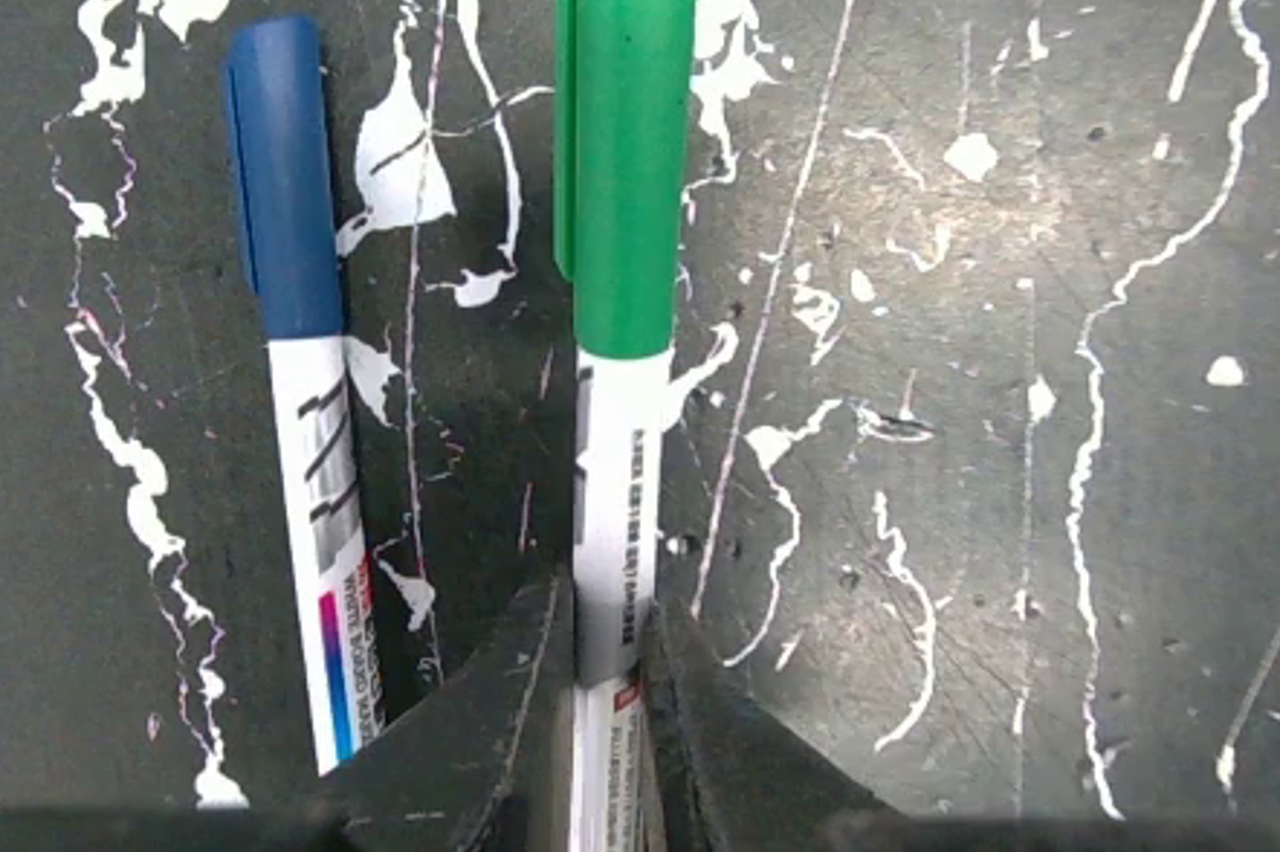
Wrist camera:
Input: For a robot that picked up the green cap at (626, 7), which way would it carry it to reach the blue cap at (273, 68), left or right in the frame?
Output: left
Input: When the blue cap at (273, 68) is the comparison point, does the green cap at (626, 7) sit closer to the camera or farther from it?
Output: closer
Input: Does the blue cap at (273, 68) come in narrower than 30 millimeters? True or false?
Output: True.
